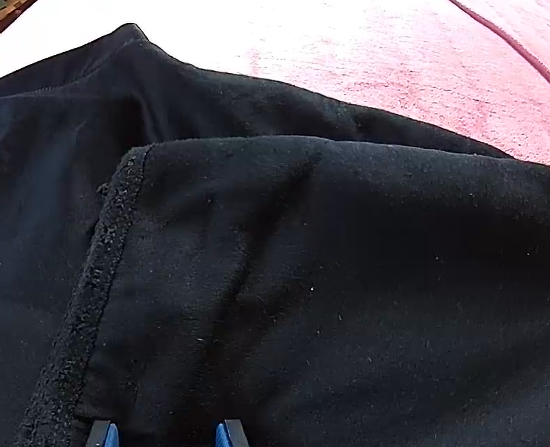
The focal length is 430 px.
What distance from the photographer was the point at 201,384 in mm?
107

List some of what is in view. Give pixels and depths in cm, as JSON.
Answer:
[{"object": "black pants", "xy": [306, 281], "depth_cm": 12.3}, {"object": "pink bed cover", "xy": [410, 10], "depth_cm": 34.4}]

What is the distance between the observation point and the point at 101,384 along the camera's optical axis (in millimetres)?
101

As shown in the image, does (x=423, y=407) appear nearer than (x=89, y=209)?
Yes

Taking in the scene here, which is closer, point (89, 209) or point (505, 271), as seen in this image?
point (505, 271)

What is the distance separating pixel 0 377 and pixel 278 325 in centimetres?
9.5

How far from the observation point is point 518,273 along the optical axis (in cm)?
12.3

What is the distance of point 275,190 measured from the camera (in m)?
0.134

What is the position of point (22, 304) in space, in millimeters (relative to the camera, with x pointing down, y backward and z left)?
(28, -135, 92)

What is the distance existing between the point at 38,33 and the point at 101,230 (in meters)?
0.344

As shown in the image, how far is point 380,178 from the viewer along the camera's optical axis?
0.132m

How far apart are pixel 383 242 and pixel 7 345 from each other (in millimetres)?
131

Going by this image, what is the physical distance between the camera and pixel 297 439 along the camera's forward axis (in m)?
0.102

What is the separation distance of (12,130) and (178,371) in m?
0.156

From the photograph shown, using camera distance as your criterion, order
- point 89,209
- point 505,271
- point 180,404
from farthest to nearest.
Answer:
point 89,209
point 505,271
point 180,404

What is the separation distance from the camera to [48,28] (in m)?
0.354

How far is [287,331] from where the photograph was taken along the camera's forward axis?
116 mm

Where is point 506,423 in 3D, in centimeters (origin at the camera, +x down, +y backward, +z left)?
(5.2, -10.4, -7.3)
